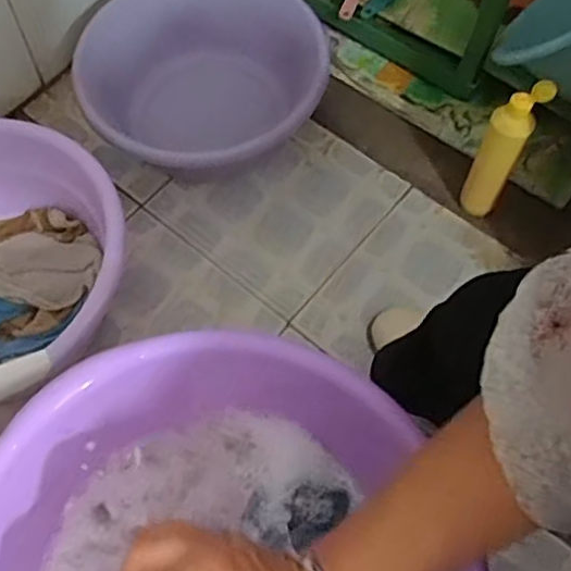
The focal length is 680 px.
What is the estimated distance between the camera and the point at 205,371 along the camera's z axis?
0.556 meters

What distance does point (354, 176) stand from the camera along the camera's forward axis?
1046 mm

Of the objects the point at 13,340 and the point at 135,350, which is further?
the point at 13,340

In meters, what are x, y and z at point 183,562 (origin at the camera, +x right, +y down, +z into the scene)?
(-0.057, 0.150, 0.380)

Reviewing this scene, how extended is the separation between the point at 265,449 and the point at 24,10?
77.5 cm

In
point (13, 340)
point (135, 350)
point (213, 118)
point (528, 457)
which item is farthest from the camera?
point (213, 118)

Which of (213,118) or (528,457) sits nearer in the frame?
(528,457)

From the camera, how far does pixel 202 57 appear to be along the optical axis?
1.072m

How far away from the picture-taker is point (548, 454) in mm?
367

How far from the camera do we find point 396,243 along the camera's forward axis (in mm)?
983

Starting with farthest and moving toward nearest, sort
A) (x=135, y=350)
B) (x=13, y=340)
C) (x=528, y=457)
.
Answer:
(x=13, y=340), (x=135, y=350), (x=528, y=457)

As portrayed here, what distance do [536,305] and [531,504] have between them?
10.7 centimetres

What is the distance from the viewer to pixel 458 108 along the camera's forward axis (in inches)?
42.38

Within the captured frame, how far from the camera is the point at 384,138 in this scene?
1057 mm

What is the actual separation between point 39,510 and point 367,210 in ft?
2.075

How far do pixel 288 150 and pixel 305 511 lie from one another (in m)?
0.611

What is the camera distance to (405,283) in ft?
3.153

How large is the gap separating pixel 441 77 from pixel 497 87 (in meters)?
0.091

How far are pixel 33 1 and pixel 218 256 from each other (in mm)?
479

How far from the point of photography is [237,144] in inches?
43.87

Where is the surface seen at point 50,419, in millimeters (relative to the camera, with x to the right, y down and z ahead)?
(-177, 99, 507)

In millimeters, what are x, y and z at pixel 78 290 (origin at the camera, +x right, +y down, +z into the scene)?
(-280, 6, 906)
